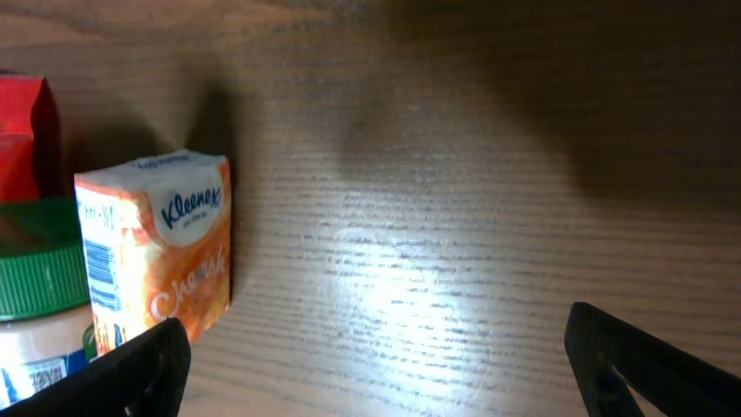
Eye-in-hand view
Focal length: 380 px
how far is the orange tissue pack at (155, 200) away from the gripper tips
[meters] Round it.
Straight-line range from the fingertips to the orange tissue pack at (155, 200): 0.08 m.
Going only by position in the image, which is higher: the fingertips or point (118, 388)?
In the image, the fingertips appear higher than point (118, 388).
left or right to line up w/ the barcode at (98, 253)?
Measured against the claw, the barcode at (98, 253) lies left.
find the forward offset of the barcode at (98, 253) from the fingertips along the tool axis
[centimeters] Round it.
In the gripper's forward direction, the gap from the tips to the barcode at (98, 253) measures 3 cm.
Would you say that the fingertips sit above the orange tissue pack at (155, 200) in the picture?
No.
